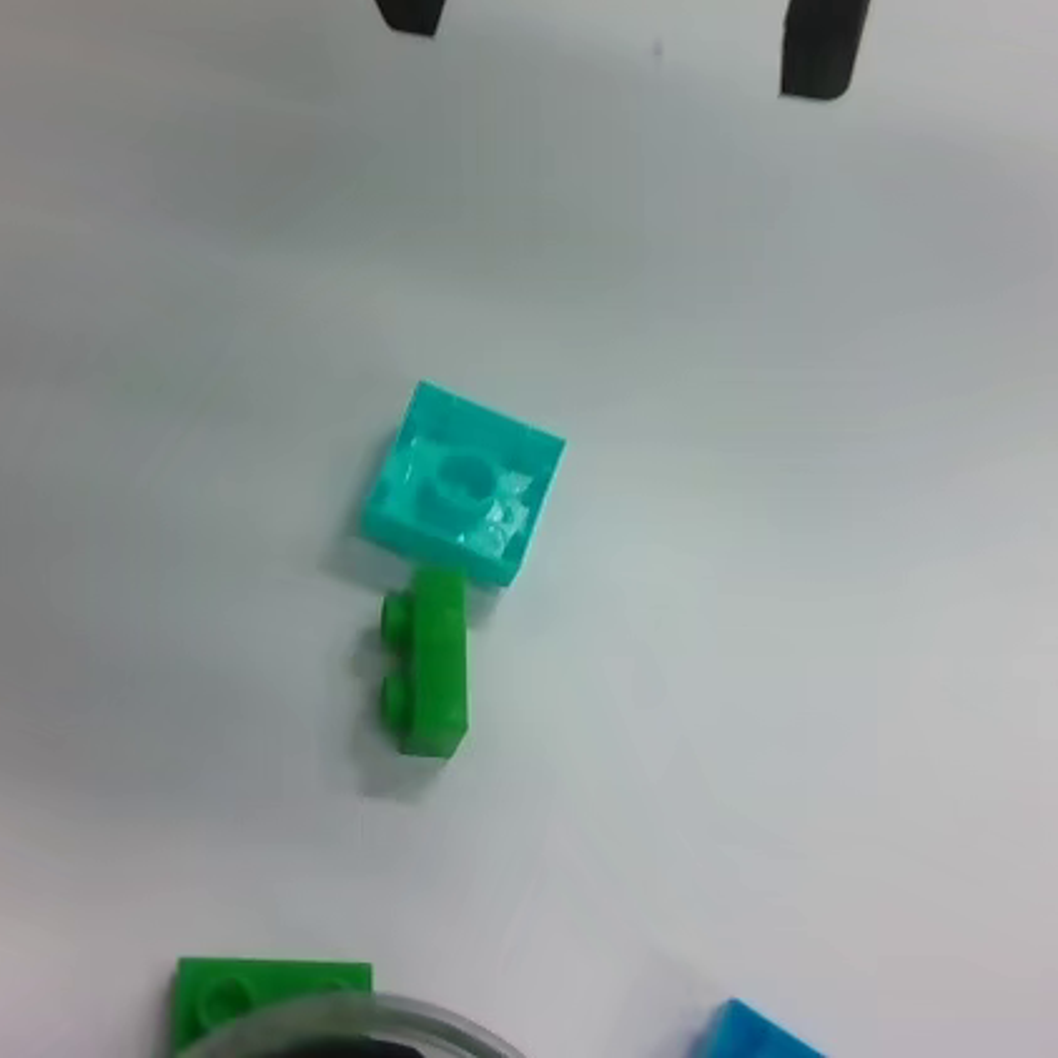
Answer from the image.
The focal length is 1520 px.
Can you measure the teal block @ [465, 475] to the green brick @ [214, 989] (centimetres)? Roughly is fine.
Answer:
11 centimetres
teleop here, will the teal block @ [465, 475] fit between the pads at 2 centimetres open?
Answer:
no
Could you check which is nearer to the camera, the green brick @ [214, 989] or the teal block @ [465, 475]?
Answer:
the green brick
